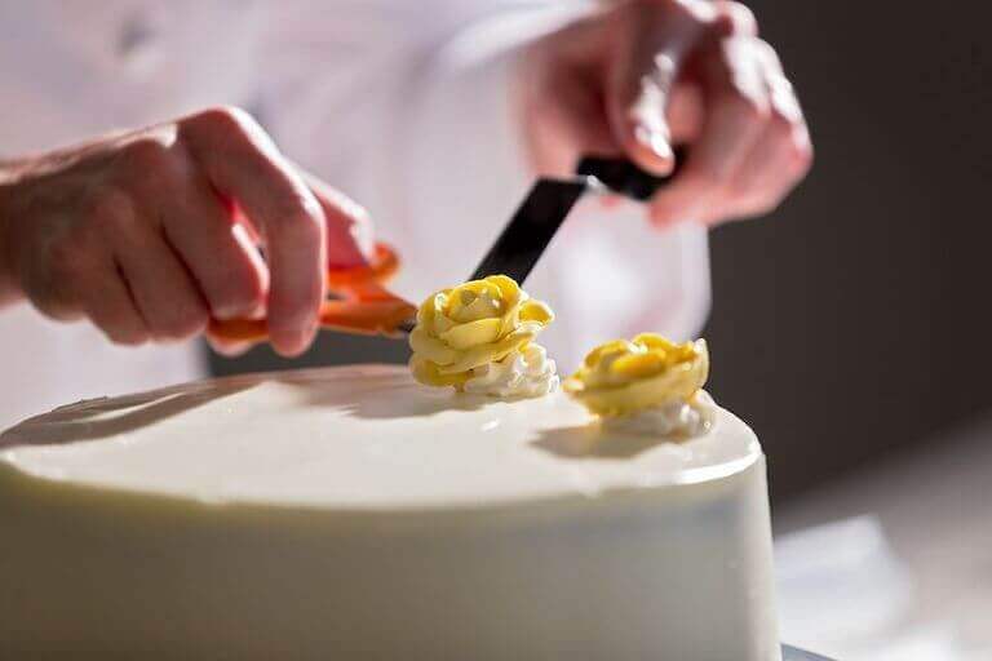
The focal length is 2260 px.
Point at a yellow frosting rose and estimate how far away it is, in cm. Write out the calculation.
Pixel: (473, 329)
Opposite edges: (411, 360), (539, 301)
Size in pixels = √((539 − 411)² + (360 − 301)²) = 141 px
Real size ≈ 4.4 cm
Depth = focal length × real size / size in pixels = 2260 × 4.4 / 141 = 70.5 cm
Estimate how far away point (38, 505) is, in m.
0.636
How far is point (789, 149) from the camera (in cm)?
105.0
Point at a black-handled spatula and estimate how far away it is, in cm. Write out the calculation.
Pixel: (556, 211)
Opposite edges: (401, 324), (677, 149)
Size in pixels = √((677 − 401)² + (324 − 149)²) = 327 px
Real size ≈ 12.3 cm
Depth = focal length × real size / size in pixels = 2260 × 12.3 / 327 = 85.0 cm
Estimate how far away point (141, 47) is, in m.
1.123
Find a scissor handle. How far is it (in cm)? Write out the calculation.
Pixel: (341, 310)
Opposite edges: (212, 336), (408, 302)
Size in pixels = √((408 − 212)² + (336 − 302)²) = 199 px
Real size ≈ 7.2 cm
Depth = focal length × real size / size in pixels = 2260 × 7.2 / 199 = 81.8 cm
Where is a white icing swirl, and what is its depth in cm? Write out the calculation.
Pixel: (669, 418)
Opposite edges: (605, 427), (716, 412)
Size in pixels = √((716 − 605)² + (427 − 412)²) = 112 px
Real size ≈ 3.3 cm
Depth = focal length × real size / size in pixels = 2260 × 3.3 / 112 = 66.6 cm
